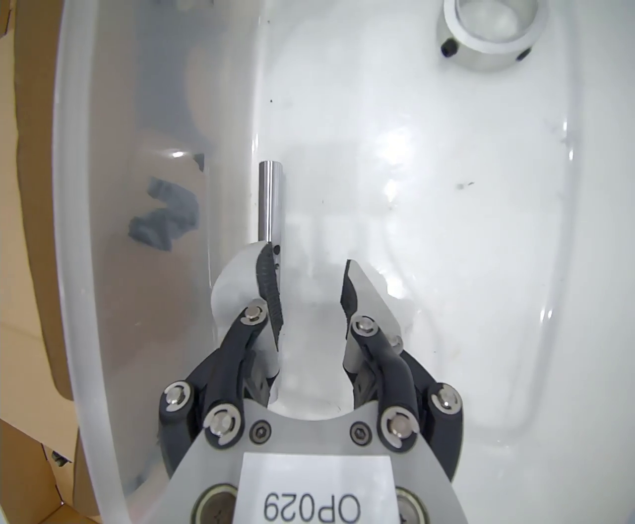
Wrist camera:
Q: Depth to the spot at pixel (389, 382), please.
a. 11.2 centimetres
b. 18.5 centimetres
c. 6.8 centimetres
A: c
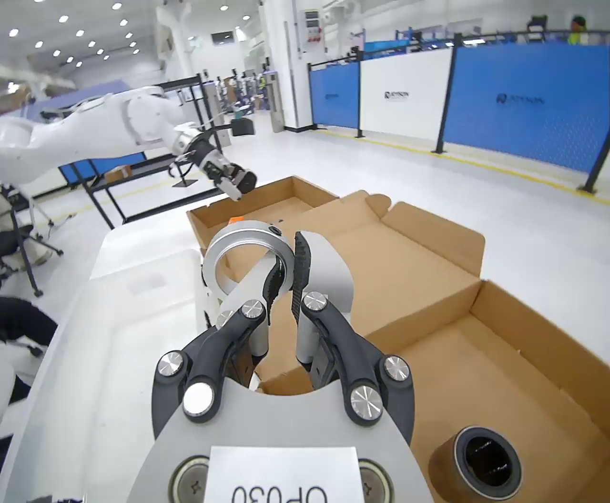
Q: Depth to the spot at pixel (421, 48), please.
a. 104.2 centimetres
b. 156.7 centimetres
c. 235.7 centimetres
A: c
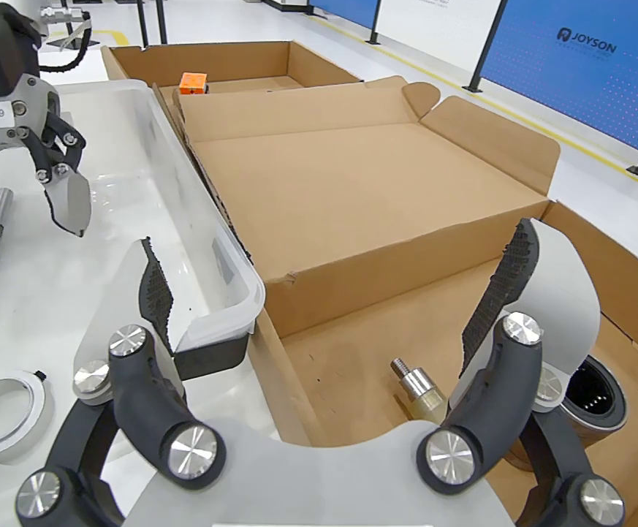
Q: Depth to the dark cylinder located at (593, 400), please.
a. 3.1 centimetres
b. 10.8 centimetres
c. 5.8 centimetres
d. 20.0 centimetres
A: d
